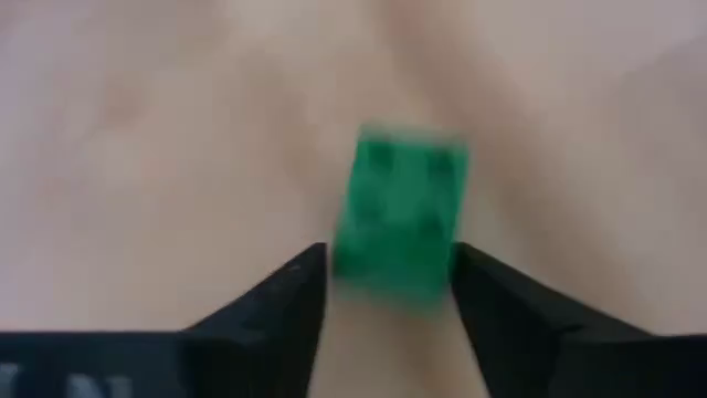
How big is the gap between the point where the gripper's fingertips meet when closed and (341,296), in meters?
0.020

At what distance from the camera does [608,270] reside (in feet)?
0.359

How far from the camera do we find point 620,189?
4.48 inches

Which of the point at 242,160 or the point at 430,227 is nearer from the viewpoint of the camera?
the point at 430,227

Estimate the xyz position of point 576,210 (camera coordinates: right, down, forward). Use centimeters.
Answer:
(7.0, 0.3, 11.4)

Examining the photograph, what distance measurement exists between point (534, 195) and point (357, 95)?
6.9cm

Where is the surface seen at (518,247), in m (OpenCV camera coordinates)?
(0.052, 0.014, 0.113)

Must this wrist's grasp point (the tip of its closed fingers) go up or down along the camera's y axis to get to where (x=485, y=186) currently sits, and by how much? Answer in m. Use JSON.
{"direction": "up", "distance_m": 0.024}

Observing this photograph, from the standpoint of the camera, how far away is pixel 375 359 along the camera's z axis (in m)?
0.110

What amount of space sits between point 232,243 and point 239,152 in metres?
0.033

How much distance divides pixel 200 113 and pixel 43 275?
0.264 ft

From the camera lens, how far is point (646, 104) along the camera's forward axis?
118 millimetres

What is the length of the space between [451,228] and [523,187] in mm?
36

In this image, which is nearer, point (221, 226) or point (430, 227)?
point (430, 227)

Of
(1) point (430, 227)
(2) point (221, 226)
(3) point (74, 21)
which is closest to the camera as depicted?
(1) point (430, 227)

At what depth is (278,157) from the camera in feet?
0.416

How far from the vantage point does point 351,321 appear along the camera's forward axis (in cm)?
11.3

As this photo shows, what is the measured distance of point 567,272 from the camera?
110mm

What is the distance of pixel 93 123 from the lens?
137 millimetres

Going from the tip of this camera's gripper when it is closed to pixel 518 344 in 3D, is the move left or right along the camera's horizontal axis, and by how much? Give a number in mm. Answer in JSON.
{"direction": "right", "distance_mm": 22}

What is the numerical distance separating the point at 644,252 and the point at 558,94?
2.26 inches

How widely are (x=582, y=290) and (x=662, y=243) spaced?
29 millimetres

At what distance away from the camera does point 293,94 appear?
131 millimetres

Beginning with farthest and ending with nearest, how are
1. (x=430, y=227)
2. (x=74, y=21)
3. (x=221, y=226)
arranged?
1. (x=74, y=21)
2. (x=221, y=226)
3. (x=430, y=227)

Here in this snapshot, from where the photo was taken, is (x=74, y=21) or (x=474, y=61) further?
(x=74, y=21)

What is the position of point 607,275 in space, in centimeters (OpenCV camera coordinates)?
(7.7, 2.3, 10.9)

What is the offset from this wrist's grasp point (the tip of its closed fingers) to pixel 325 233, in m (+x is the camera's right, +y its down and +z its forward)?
(-0.021, -0.009, 0.010)
